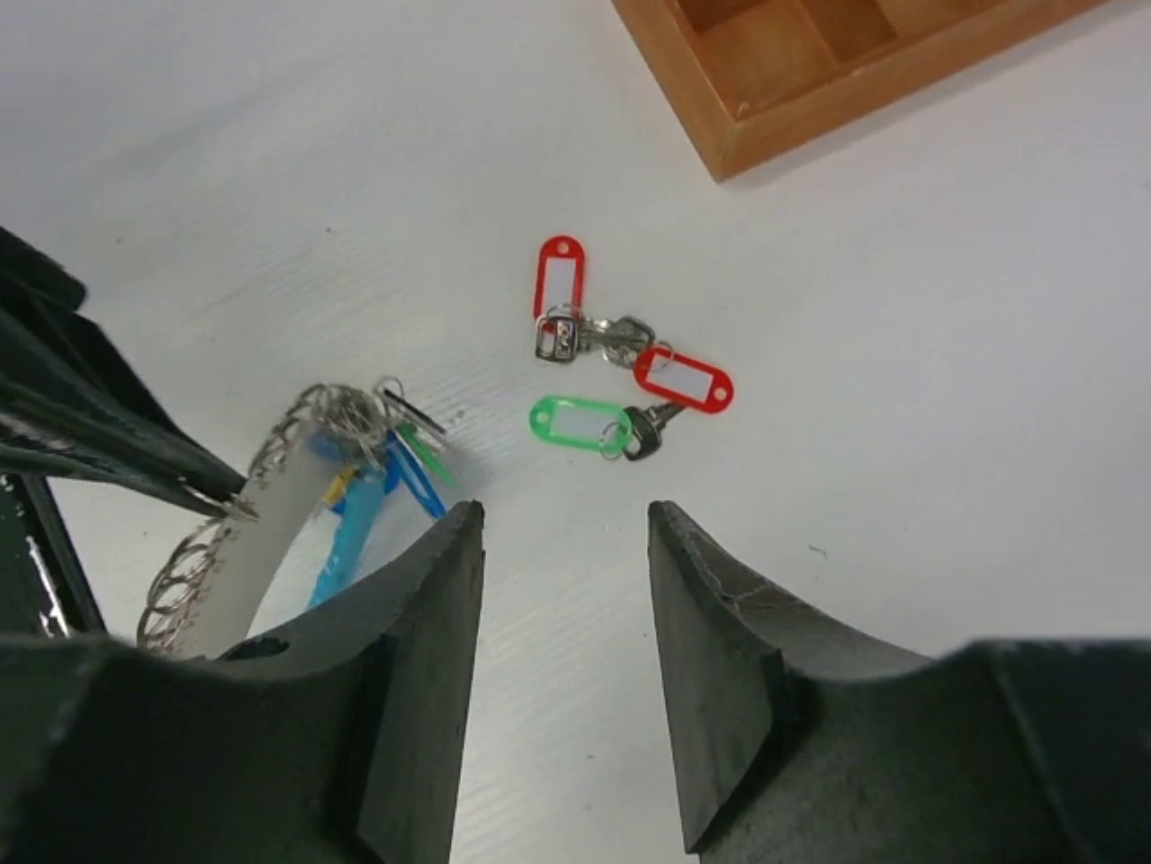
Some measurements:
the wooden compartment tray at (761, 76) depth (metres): 0.356
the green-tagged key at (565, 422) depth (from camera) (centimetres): 33.2
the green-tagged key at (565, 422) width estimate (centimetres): 2.3
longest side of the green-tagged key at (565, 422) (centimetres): 4.8
